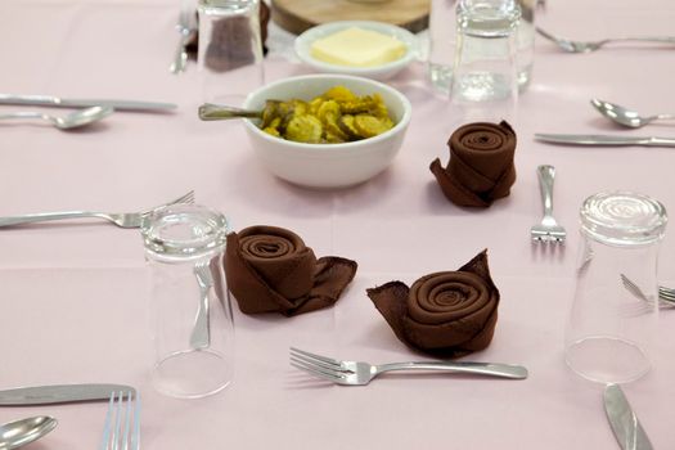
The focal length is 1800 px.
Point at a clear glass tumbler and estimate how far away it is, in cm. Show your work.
Position in the image: (189, 300)
Edges: (181, 205), (194, 397)
Size in the image = sqrt((194 - 181)**2 + (397 - 205)**2) = 192 px
Actual size ~ 15.1 cm
Depth = focal length * actual size / size in the image = 1800 * 15.1 / 192 = 141.6 cm
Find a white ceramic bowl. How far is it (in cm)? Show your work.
Position in the image: (327, 154)
Edges: (248, 135), (404, 135)
Size in the image = 404 - 248 = 156 px
Actual size ~ 14.4 cm
Depth = focal length * actual size / size in the image = 1800 * 14.4 / 156 = 166.2 cm
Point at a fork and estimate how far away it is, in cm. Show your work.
Position in the image: (373, 370)
Edges: (291, 363), (525, 370)
Size in the image = sqrt((525 - 291)**2 + (370 - 363)**2) = 234 px
Actual size ~ 18.1 cm
Depth = focal length * actual size / size in the image = 1800 * 18.1 / 234 = 139.2 cm
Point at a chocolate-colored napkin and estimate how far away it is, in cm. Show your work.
Position in the image: (282, 273)
Edges: (225, 259), (345, 287)
Size in the image = sqrt((345 - 225)**2 + (287 - 259)**2) = 123 px
Actual size ~ 10.0 cm
Depth = focal length * actual size / size in the image = 1800 * 10.0 / 123 = 146.3 cm
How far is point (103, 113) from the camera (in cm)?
184.2
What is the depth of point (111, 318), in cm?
147.3
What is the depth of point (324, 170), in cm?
165.4
